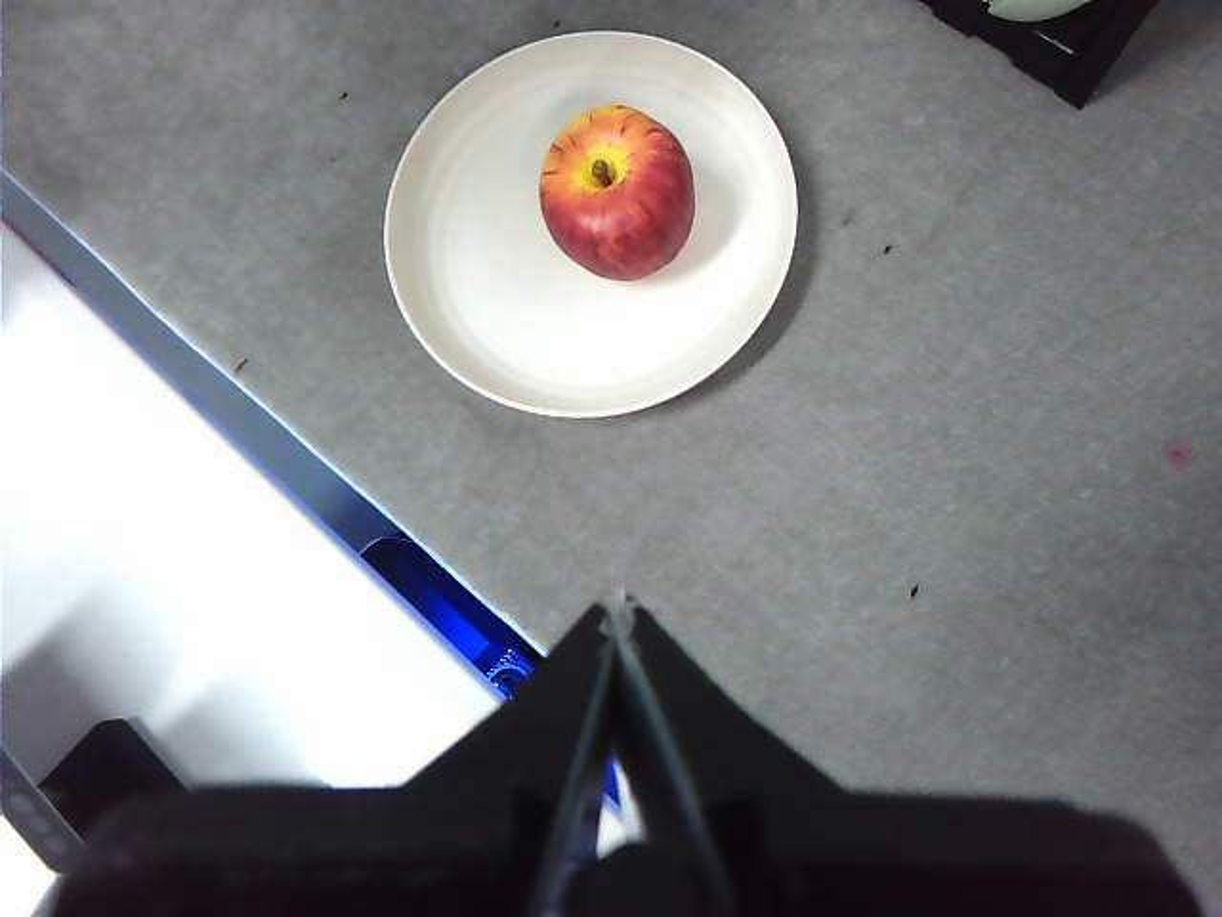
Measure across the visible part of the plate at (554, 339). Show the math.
Physical span ≈ 20.3 cm
Edges: (384, 224), (795, 224)
Span in pixels = 795 - 384 = 411 px
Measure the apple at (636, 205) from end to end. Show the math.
Physical span ≈ 7.2 cm
Edges: (551, 148), (686, 238)
Span in pixels = √((686 - 551)² + (238 - 148)²) = 162 px
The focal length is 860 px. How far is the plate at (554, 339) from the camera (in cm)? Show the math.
Depth = focal length × physical span / span in pixels = 860 × 20.3 / 411 = 42.5 cm
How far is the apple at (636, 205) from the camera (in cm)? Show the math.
Depth = focal length × physical span / span in pixels = 860 × 7.2 / 162 = 38.2 cm
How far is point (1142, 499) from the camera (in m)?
0.384
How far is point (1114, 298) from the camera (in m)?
0.404
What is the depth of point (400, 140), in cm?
46.2
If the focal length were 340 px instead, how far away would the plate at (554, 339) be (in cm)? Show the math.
Depth = focal length × physical span / span in pixels = 340 × 20.3 / 411 = 16.8 cm
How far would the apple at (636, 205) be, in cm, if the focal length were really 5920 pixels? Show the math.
Depth = focal length × physical span / span in pixels = 5920 × 7.2 / 162 = 263.1 cm
